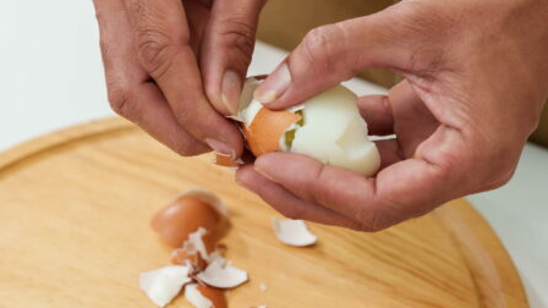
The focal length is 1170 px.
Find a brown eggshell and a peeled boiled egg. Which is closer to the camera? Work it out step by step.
Brown eggshell: pixel (186, 221), depth ≈ 52.3 cm
Peeled boiled egg: pixel (311, 128), depth ≈ 43.7 cm
Comparison: 43.7 < 52.3
Closer to the camera: peeled boiled egg
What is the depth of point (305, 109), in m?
0.439
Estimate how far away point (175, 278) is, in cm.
50.3
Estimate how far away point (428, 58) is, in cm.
41.6
